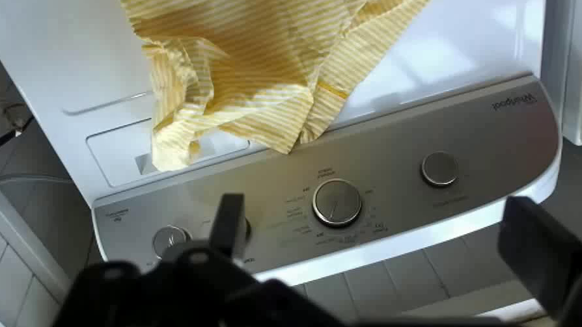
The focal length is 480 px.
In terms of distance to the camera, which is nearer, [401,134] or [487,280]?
[401,134]

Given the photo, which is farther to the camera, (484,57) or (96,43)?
(484,57)

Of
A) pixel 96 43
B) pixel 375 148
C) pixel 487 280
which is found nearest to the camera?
pixel 96 43

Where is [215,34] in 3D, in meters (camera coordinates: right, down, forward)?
(-0.092, -0.156, 0.574)

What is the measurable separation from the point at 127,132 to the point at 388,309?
54.6 cm

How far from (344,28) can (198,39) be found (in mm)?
178

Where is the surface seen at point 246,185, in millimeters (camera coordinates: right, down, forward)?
(-66, 33, 703)

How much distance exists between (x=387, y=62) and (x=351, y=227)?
242 millimetres

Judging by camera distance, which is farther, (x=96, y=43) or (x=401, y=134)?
(x=401, y=134)

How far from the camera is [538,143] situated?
67.6 centimetres

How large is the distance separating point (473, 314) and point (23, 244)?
2.575ft

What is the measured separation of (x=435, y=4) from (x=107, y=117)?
18.81 inches

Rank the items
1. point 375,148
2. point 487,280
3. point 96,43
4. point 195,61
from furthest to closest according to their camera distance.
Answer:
point 487,280, point 375,148, point 96,43, point 195,61

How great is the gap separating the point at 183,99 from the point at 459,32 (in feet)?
1.325

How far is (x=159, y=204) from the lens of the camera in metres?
0.710

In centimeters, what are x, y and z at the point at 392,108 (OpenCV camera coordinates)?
(15.5, -8.4, 73.0)

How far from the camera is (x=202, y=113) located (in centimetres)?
53.5

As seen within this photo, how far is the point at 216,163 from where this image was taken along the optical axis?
726mm

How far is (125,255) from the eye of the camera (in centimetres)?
67.7

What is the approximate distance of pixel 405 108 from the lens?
0.732 m

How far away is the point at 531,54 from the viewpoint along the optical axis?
715 millimetres

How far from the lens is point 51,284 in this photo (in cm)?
90.5

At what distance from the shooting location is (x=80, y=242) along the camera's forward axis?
3.434ft
